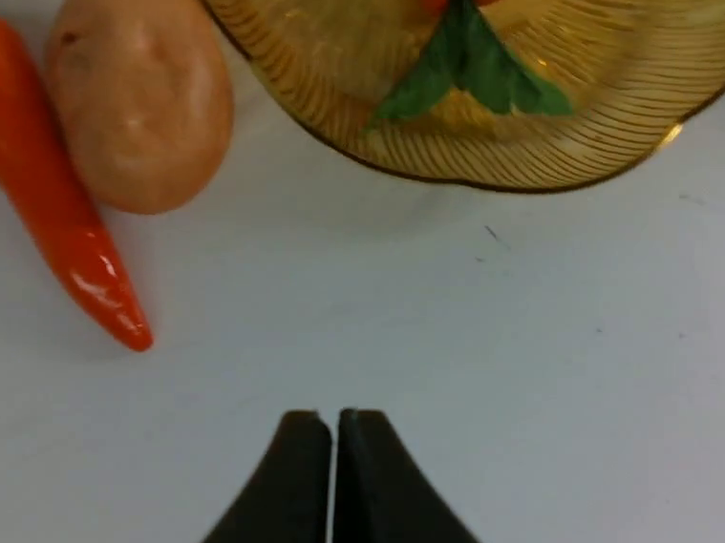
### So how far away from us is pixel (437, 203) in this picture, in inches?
14.6 inches

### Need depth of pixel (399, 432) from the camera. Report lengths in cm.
36.2 centimeters

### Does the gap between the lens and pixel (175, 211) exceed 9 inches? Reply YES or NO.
YES

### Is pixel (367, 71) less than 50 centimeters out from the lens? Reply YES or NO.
YES

